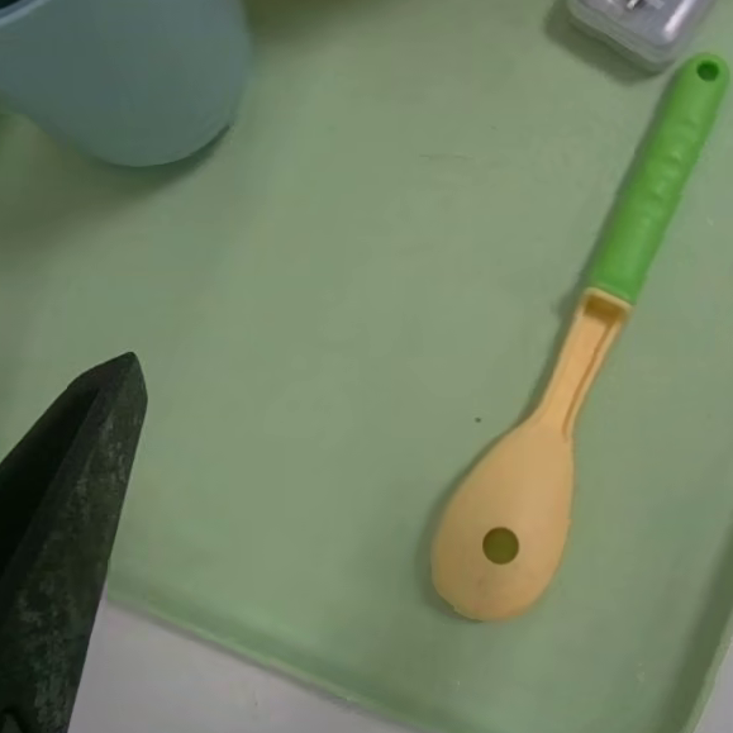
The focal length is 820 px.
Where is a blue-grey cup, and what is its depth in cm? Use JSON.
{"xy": [101, 36], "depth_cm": 16.9}
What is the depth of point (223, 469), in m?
0.252
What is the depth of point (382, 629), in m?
0.245
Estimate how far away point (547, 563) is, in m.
0.223
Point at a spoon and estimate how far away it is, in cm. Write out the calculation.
Position in the image: (507, 519)
Opposite edges: (463, 614), (726, 88)
Apparent size = sqrt((726 - 463)**2 + (614 - 88)**2) = 588 px
Real size ~ 16.6 cm
Depth = focal length * real size / apparent size = 820 * 16.6 / 588 = 23.1 cm
